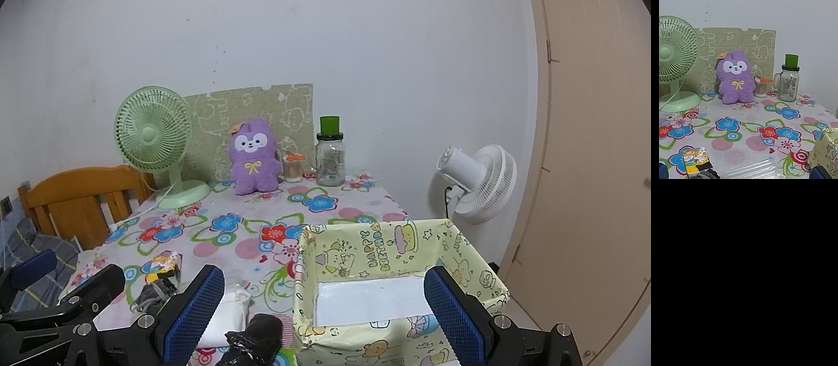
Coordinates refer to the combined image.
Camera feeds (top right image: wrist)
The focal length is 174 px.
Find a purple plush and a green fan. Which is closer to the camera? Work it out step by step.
Purple plush: pixel (735, 78), depth ≈ 64.1 cm
Green fan: pixel (666, 59), depth ≈ 46.6 cm
Comparison: 46.6 < 64.1
Answer: green fan
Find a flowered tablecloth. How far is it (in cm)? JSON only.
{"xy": [736, 135], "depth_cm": 46.4}
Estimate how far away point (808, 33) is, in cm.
71.2
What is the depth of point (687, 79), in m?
0.737
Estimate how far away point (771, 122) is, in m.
0.533
